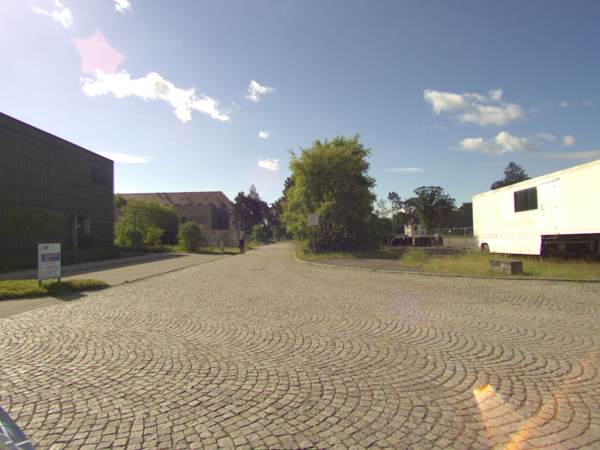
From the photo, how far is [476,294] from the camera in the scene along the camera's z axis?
9700 millimetres

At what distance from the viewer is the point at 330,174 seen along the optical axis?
26.6m

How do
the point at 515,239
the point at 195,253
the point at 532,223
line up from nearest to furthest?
the point at 532,223
the point at 515,239
the point at 195,253

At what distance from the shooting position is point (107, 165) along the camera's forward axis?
136 feet

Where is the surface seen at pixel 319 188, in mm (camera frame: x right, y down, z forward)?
(1418, -2599, 27560)

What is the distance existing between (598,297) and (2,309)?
525 inches

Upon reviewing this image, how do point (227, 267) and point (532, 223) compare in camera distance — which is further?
point (227, 267)

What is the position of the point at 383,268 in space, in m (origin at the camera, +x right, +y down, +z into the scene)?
(3.70, 1.87, 16.66)

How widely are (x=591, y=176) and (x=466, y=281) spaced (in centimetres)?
606

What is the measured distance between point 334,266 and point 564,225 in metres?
9.57

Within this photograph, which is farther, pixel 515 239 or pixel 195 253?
pixel 195 253

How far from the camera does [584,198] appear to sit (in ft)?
45.1

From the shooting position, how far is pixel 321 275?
15.2m

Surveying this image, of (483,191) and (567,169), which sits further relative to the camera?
(483,191)

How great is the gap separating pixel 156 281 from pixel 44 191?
950 inches

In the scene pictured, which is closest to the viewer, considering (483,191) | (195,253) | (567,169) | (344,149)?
(567,169)

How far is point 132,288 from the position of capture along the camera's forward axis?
11.1 meters

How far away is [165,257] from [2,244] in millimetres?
11136

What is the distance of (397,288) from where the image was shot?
1117 centimetres

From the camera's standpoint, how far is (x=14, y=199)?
2716 centimetres

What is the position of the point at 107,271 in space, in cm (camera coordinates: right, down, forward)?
(-914, 215, 1744)

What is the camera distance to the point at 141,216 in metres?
51.8

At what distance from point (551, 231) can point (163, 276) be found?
1590 centimetres
